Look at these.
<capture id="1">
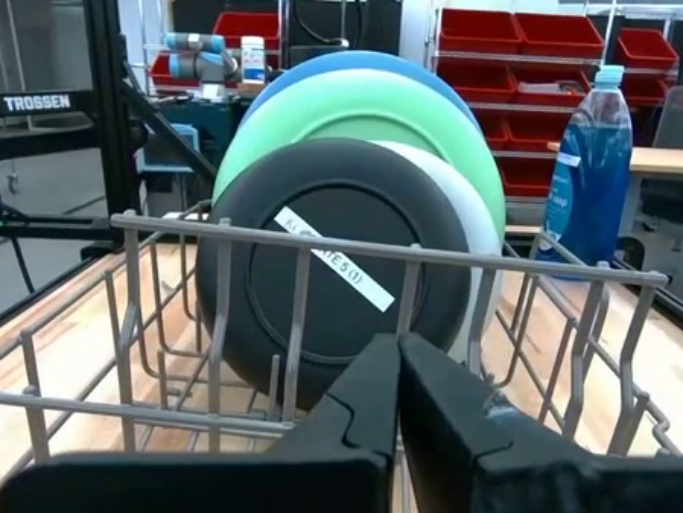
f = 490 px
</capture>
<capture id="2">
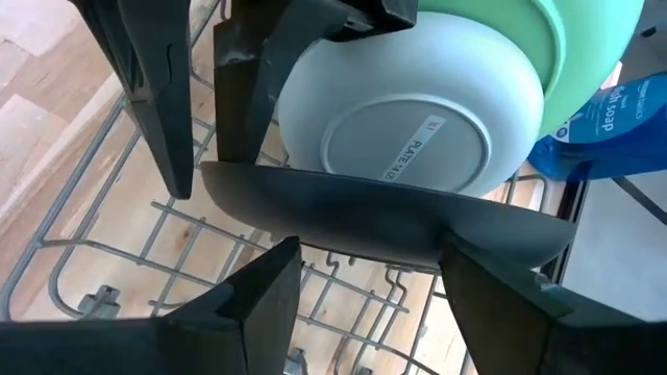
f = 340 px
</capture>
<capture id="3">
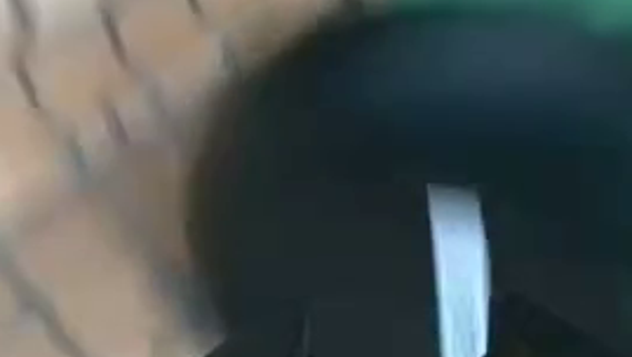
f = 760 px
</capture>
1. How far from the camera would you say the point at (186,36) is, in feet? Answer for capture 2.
0.3
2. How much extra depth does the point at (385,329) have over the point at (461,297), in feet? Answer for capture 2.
0.9
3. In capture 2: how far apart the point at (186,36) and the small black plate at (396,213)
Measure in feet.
0.3
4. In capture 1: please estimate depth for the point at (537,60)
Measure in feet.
10.7
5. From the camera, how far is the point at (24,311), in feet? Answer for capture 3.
0.9
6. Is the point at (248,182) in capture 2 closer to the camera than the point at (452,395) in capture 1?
No
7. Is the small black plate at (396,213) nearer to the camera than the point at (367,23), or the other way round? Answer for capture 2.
small black plate at (396,213)
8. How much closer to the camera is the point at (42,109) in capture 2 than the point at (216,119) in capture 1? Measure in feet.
6.1
